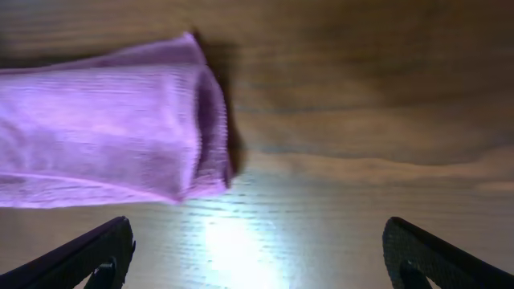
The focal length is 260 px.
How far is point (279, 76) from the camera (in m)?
0.16
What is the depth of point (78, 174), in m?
0.18
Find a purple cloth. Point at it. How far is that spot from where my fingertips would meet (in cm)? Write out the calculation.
Where the fingertips would meet: pixel (254, 239), depth ≈ 9.5 cm
Purple cloth: pixel (113, 119), depth ≈ 16.2 cm
Ahead = object depth - fingertip depth = 16.2 - 9.5 = 6.7 cm
Right of the fingertips ≈ -8.8 cm
Down from the fingertips ≈ -5.0 cm
Straight-line distance = sqrt(ahead^2 + right^2 + down^2) = sqrt(6.7^2 + (-8.8)^2 + (-5.0)^2) = 12.1 cm
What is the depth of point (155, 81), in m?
0.14
